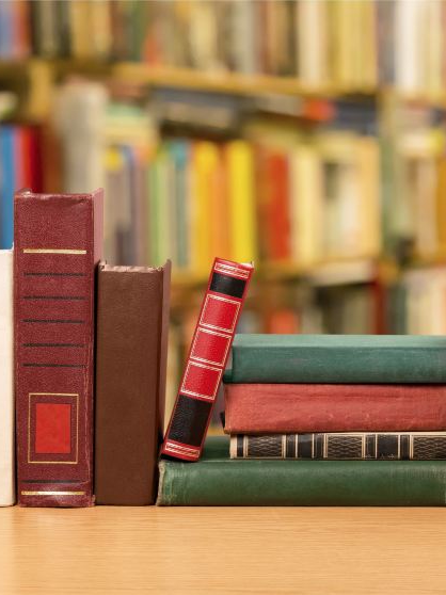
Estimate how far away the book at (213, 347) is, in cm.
198.1
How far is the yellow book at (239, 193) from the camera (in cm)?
339.8
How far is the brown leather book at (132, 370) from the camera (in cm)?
197.6
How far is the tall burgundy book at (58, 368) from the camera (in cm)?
197.0
